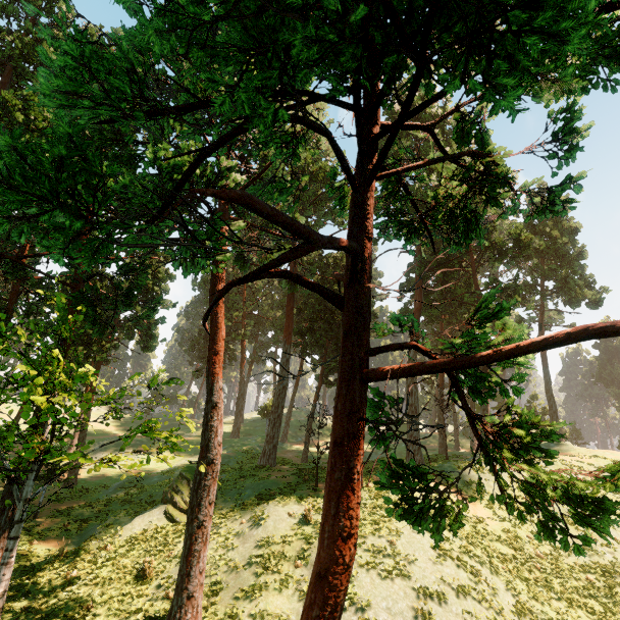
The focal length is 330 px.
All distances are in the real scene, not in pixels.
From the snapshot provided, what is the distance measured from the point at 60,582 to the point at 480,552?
63.9 ft

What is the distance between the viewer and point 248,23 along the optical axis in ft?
10.8

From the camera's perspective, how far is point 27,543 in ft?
65.3

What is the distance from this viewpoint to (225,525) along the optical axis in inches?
693

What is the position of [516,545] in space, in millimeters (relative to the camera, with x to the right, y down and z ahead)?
(11240, 12800, 17826)

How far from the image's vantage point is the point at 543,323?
126ft

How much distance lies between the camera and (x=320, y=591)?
3.66 m

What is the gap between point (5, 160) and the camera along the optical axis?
255cm

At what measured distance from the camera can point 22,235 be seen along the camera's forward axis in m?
2.50

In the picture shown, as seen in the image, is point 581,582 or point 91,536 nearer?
point 581,582

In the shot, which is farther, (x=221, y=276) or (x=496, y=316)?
(x=221, y=276)

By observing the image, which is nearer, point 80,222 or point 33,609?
point 80,222

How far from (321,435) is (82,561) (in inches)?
1731

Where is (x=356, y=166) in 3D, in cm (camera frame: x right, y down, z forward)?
(71, -219, 500)

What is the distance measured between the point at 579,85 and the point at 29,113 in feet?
74.7

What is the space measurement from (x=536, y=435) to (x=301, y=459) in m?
32.4

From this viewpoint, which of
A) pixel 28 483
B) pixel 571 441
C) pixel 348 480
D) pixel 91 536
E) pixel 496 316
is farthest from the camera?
pixel 571 441

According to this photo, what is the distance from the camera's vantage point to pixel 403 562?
548 inches

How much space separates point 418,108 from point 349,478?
16.3ft

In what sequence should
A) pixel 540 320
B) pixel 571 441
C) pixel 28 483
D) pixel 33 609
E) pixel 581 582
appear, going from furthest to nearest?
pixel 571 441, pixel 540 320, pixel 581 582, pixel 33 609, pixel 28 483

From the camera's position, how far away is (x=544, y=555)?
58.9ft

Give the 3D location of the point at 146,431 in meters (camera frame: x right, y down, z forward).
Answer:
(-7.04, 5.23, 13.95)

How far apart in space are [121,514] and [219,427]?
1490cm
